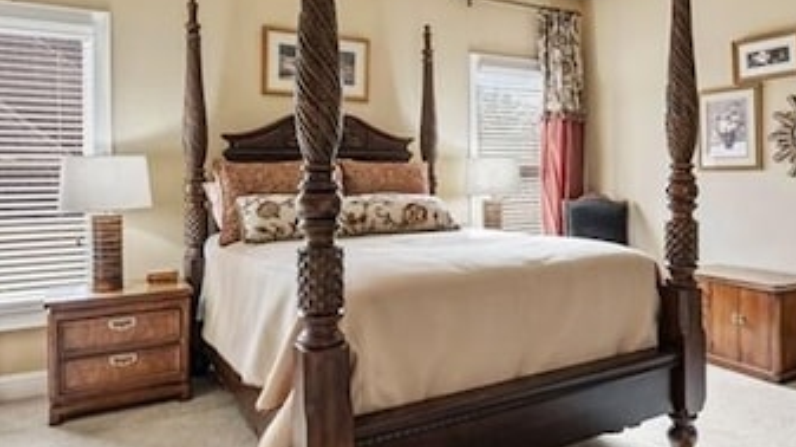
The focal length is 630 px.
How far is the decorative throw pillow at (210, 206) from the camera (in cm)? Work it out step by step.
Endpoints: (209, 181), (217, 231)
True span ≈ 30.6 cm
Span in pixels = sqrt((217 - 209)^2 + (231 - 181)^2) = 51 px
Distance = focal length * true span / span in pixels = 630 * 30.6 / 51 = 378.0 cm
